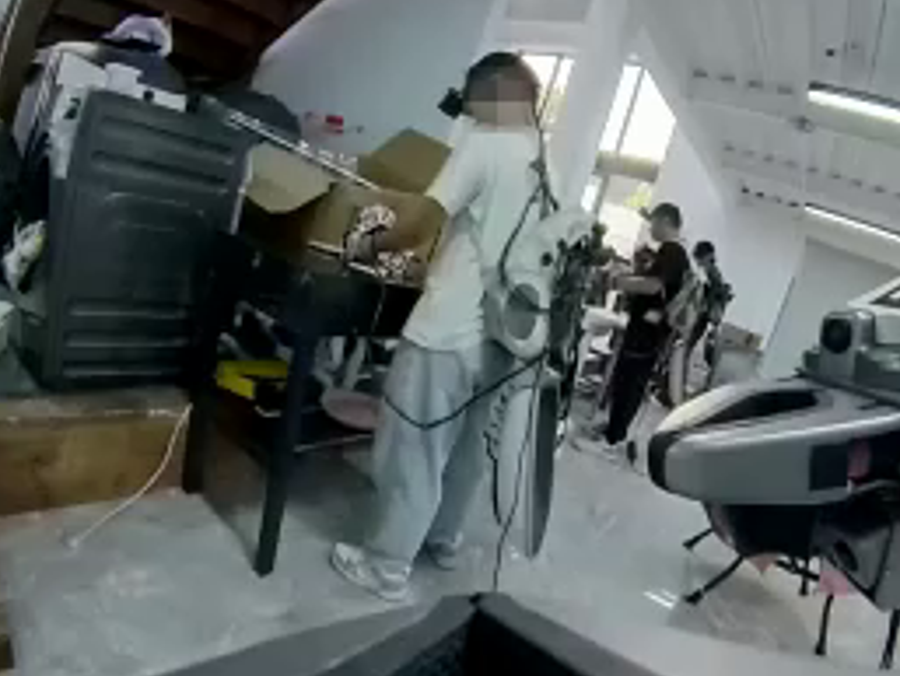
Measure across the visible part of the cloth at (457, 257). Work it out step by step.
Actual span ≈ 53.9 cm
Edge pixels: (424, 344), (507, 128)
Span in the image = √((507 − 424)² + (344 − 128)²) = 231 px
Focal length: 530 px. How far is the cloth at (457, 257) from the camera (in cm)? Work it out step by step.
Distance from the camera = focal length × actual span ÷ span in the image = 530 × 53.9 ÷ 231 = 123.7 cm
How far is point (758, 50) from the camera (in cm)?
269.6
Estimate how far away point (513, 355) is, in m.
1.260
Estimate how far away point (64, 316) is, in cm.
123.8
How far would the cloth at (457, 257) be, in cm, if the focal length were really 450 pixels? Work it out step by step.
Distance from the camera = focal length × actual span ÷ span in the image = 450 × 53.9 ÷ 231 = 105.0 cm
